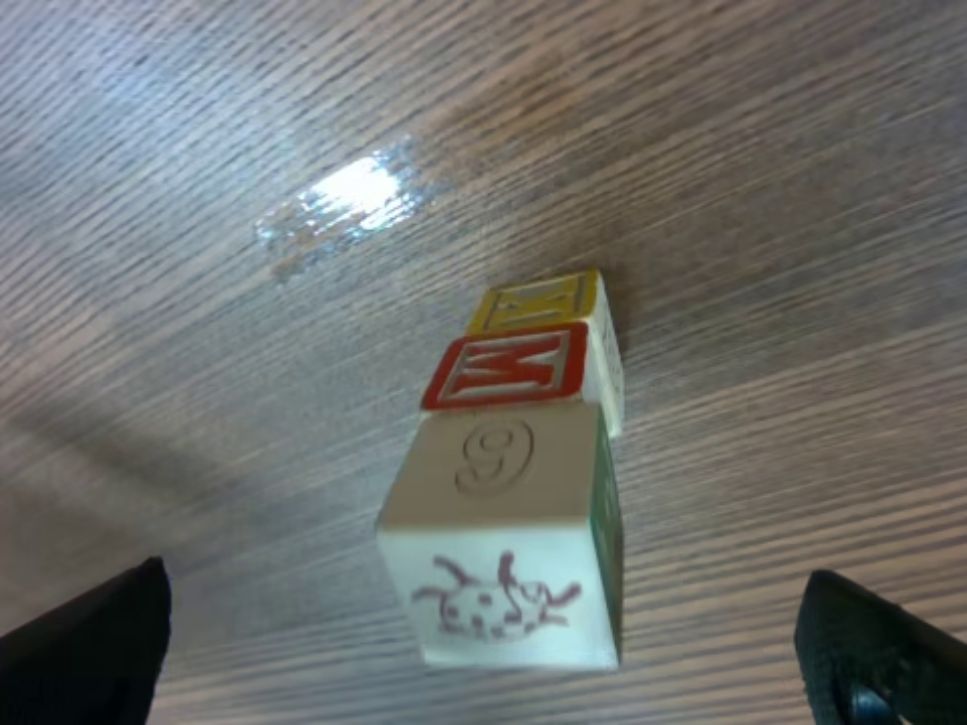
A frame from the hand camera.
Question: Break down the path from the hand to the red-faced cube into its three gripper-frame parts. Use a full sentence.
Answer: Relative to the jaws and in their own frame, the red-faced cube is 0.7 cm to the right, 2.0 cm up and 3.8 cm forward.

